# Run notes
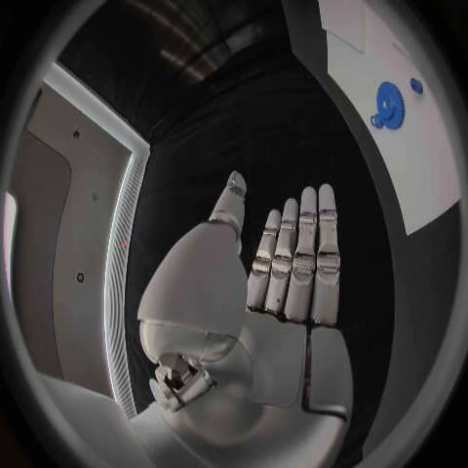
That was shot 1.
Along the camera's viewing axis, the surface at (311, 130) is 57.3 centimeters out.
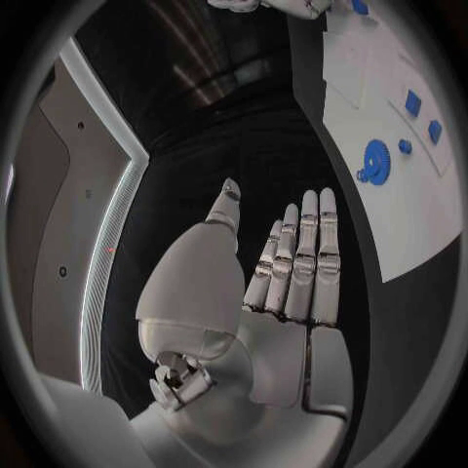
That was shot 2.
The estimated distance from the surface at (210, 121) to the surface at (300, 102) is 101.3 centimeters.
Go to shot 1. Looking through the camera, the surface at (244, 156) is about 72.4 centimeters away.
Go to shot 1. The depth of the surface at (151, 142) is 137.1 centimeters.
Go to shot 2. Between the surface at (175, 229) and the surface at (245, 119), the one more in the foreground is the surface at (175, 229).
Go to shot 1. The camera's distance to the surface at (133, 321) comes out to 89.8 centimeters.
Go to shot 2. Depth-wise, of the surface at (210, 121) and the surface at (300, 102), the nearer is the surface at (300, 102).
